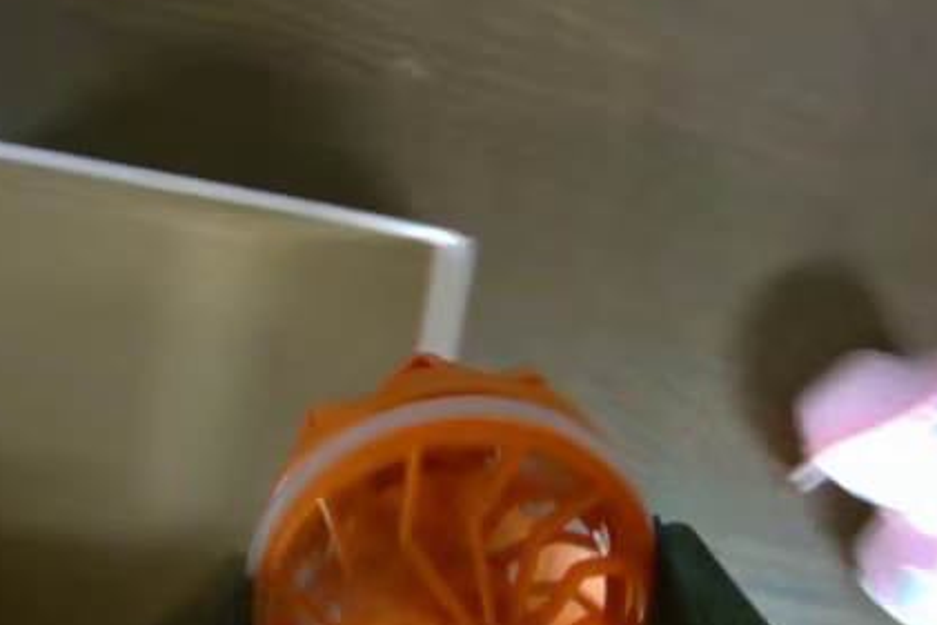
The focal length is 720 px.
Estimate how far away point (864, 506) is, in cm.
28.4
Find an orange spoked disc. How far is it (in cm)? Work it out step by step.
Pixel: (452, 552)
Edge pixels: (257, 542), (651, 542)
Size in pixels = 651 - 257 = 394 px
Real size ≈ 4.7 cm
Distance from the camera = focal length · real size / size in pixels = 720 · 4.7 / 394 = 8.6 cm
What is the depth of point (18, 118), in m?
0.27
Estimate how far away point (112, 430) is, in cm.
27.4
